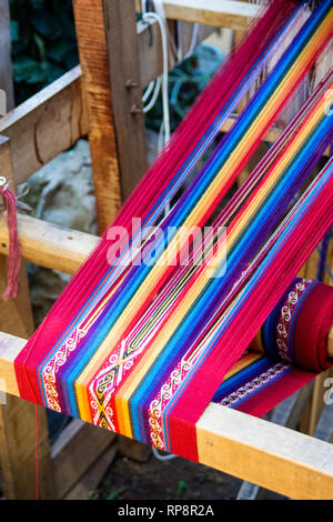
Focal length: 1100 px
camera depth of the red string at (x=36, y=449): 148.1 centimeters
